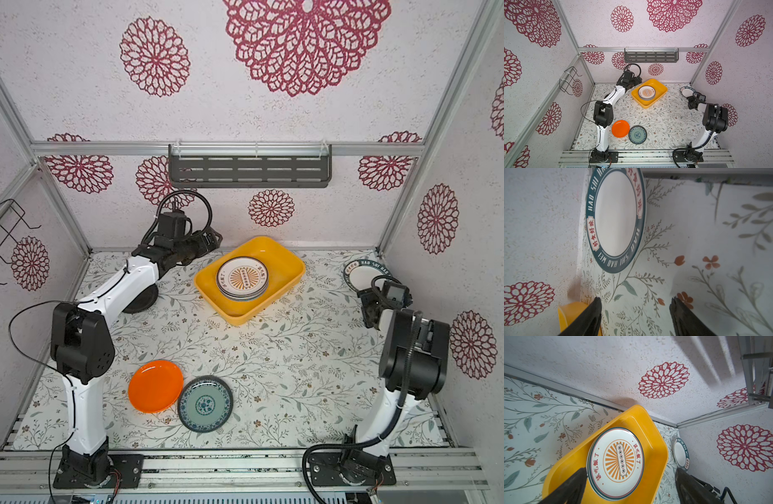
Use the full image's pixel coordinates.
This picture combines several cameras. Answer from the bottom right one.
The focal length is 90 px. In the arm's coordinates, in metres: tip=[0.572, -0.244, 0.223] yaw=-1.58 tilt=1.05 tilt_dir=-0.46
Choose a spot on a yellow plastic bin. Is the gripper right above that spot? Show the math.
Yellow plastic bin: pixel (655, 456)
Where the gripper would land: (580, 468)
Offset right in the picture ≈ 0.285 m
Offset up in the picture ≈ 0.037 m
Picture right, in the arm's axes = (cos(yaw), sin(yaw)) = (cos(-1.58), sin(-1.58)) = (-0.009, -1.000)
Picture up, in the arm's axes = (-sin(yaw), cos(yaw)) = (1.000, -0.009)
Move = offset right * picture right + offset up * picture up = 0.285 * (-0.009, -1.000) + 0.037 * (1.000, -0.009) = (0.034, -0.285) m
Target = tip + move = (0.572, -0.244) + (0.034, -0.285) = (0.606, -0.529) m
Length of the move = sqrt(0.034^2 + (-0.285)^2) = 0.287 m
Lined up (within 0.02 m)? 0.287 >= 0.02, so no
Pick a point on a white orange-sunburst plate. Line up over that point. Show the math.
White orange-sunburst plate: pixel (619, 459)
Where the gripper would land: (580, 468)
Offset right in the picture ≈ 0.094 m
Offset up in the picture ≈ 0.022 m
Picture right, in the arm's axes = (cos(yaw), sin(yaw)) = (cos(-1.58), sin(-1.58)) = (-0.009, -1.000)
Picture up, in the arm's axes = (-sin(yaw), cos(yaw)) = (1.000, -0.009)
Move = offset right * picture right + offset up * picture up = 0.094 * (-0.009, -1.000) + 0.022 * (1.000, -0.009) = (0.021, -0.094) m
Target = tip + move = (0.572, -0.244) + (0.021, -0.094) = (0.593, -0.338) m
Length of the move = sqrt(0.021^2 + (-0.094)^2) = 0.096 m
Lined up already (within 0.02 m)? 0.096 >= 0.02, so no
